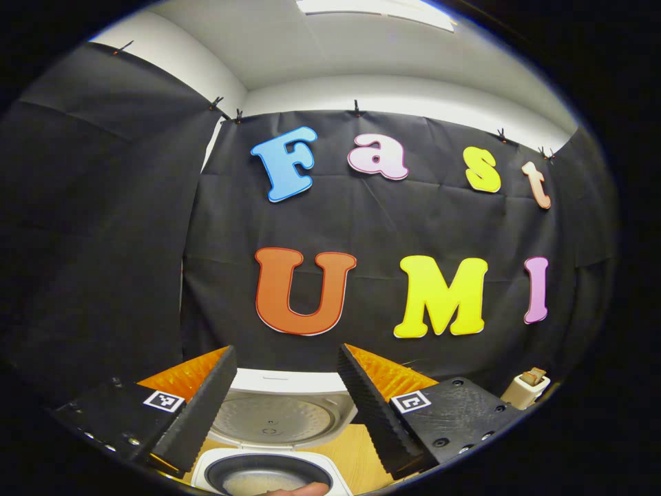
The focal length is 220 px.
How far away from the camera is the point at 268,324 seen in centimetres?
60.6

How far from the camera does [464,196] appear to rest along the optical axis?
0.683 meters

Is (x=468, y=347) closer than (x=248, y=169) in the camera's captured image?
Yes

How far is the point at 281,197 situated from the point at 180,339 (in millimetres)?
667

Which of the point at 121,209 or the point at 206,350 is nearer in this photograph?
the point at 121,209

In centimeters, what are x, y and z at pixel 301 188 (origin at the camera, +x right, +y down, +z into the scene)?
(-9.5, -23.2, 72.2)

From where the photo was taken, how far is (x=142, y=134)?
411 mm

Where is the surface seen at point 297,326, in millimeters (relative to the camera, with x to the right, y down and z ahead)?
(-92, 264, 605)

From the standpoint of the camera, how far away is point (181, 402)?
5.0 centimetres

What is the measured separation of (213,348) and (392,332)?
0.579 m

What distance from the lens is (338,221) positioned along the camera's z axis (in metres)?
0.693

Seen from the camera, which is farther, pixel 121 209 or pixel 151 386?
pixel 121 209

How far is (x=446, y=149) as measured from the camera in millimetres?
729

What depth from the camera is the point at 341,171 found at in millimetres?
742

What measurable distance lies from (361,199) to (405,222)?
16.8cm

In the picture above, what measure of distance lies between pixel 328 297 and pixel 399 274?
228mm

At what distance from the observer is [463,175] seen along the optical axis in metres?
0.695
